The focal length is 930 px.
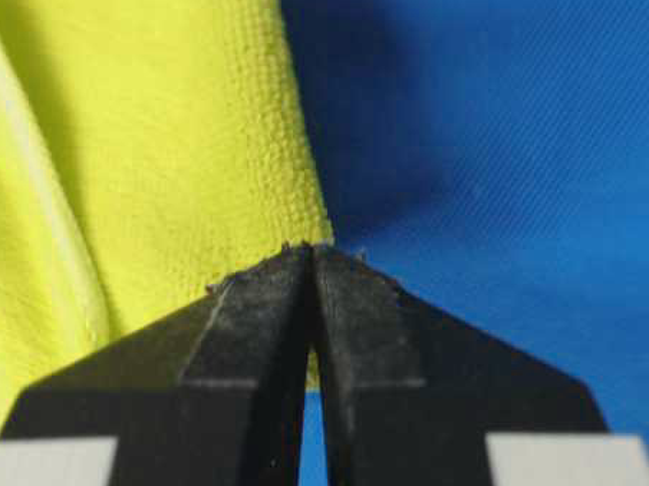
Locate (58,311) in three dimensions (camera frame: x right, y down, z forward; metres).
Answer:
(-0.060, 0.016, 0.211)

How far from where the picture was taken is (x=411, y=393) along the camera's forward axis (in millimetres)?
83

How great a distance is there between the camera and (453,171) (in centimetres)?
22.8

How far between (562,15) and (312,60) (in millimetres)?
62

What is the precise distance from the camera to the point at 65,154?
212 millimetres

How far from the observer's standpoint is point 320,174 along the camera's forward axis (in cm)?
22.7

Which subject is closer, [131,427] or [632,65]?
[131,427]

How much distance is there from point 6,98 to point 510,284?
12.7 centimetres

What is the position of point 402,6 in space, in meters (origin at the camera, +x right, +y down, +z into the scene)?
(0.019, -0.057, 0.225)

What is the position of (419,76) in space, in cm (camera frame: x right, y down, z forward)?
(2.3, -4.0, 22.6)

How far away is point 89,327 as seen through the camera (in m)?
0.208

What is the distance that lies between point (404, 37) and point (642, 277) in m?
0.082

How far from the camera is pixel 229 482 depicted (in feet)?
0.230

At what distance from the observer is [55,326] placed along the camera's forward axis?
210 mm

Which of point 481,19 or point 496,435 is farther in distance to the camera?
point 481,19

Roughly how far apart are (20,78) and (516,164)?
0.392 ft

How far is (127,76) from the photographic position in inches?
8.30

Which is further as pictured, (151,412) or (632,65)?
(632,65)

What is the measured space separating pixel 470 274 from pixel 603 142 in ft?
0.150

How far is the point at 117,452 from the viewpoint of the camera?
7.3cm
